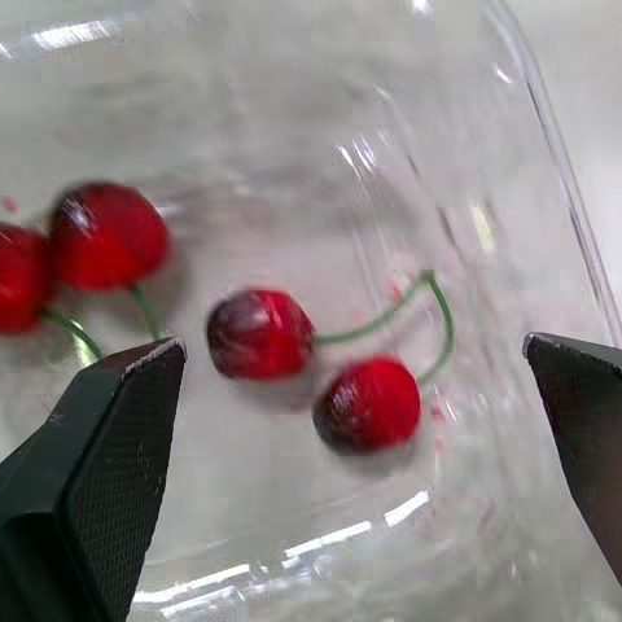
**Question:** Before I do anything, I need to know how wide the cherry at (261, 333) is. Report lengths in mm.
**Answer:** 31 millimetres.

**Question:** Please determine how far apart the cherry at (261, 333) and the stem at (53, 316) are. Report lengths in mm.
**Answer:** 63 millimetres.

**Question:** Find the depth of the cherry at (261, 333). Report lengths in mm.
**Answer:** 144 millimetres.

